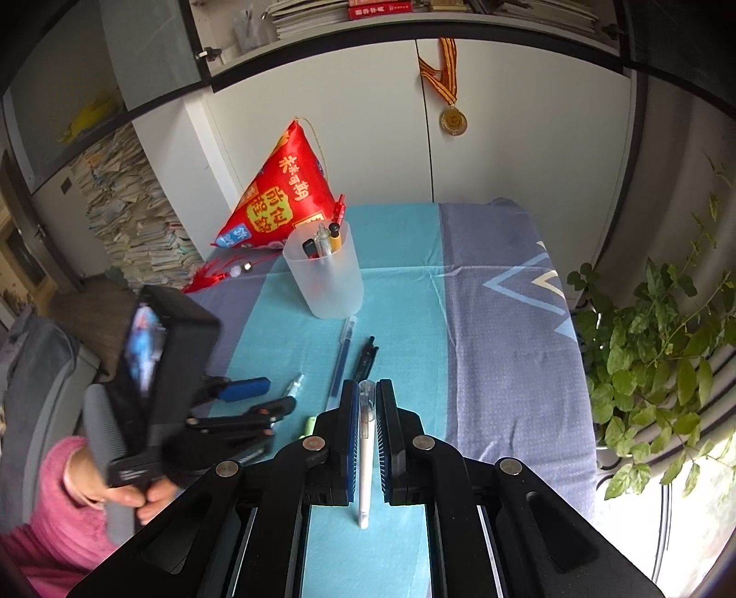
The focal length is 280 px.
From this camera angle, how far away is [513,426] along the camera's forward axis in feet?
0.697

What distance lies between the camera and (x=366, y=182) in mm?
649

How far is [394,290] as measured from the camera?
1.113 feet

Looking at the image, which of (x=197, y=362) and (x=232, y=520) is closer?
(x=232, y=520)

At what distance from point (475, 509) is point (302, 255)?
286 millimetres

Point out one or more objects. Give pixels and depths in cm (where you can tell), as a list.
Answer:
- leafy plant (663, 359)
- red pyramid-shaped cushion (285, 203): 34.9 cm
- white pen (366, 456)

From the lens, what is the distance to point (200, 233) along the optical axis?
0.773 m

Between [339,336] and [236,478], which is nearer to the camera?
[236,478]

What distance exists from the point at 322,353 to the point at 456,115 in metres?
0.534

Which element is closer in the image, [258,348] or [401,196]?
[258,348]

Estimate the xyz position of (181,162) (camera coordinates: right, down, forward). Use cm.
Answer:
(-50.1, -41.4, 57.0)

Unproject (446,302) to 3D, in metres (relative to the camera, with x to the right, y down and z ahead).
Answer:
(0.093, -0.013, 0.314)

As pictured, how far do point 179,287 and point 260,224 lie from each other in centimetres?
111.7

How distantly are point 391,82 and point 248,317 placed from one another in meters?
0.534

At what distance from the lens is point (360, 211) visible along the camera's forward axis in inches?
18.75

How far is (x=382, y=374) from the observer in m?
0.273

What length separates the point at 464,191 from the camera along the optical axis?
61.6 cm

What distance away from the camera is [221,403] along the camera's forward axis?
0.278 metres
